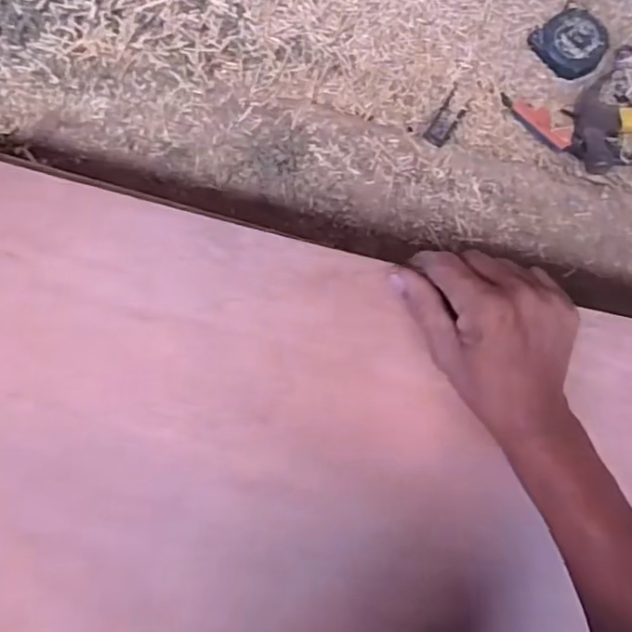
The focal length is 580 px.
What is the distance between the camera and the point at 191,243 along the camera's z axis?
45.7cm

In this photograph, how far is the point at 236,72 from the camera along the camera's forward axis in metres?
0.67

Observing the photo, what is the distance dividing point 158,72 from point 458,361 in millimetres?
511

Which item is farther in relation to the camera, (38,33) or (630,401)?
(38,33)

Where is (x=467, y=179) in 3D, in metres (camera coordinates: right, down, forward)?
(0.178, -0.164, 0.657)

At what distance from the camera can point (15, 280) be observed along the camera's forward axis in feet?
1.66

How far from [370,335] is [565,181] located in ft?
1.21

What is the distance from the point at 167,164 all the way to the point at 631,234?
546 mm

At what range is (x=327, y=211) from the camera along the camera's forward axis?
0.67m

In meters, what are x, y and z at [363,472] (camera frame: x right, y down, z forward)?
(0.041, 0.121, 0.516)

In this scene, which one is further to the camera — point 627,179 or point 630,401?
point 627,179

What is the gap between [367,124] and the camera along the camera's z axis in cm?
66.6

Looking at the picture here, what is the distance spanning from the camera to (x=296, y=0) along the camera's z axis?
2.129 feet

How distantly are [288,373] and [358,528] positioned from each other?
15.5cm

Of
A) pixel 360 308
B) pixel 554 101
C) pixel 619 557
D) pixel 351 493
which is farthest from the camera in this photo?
pixel 554 101

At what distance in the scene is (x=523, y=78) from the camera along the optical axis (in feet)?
2.12

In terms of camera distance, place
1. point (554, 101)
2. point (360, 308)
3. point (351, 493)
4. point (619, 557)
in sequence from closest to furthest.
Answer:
point (619, 557), point (360, 308), point (351, 493), point (554, 101)

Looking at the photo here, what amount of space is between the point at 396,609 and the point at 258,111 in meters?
0.52

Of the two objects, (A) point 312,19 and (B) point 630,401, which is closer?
(B) point 630,401

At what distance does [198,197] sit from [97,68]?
20.3cm

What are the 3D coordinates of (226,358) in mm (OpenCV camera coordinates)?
(-71, 27, 495)

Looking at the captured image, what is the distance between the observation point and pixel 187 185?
0.68 meters

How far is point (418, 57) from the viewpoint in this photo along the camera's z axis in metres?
0.66
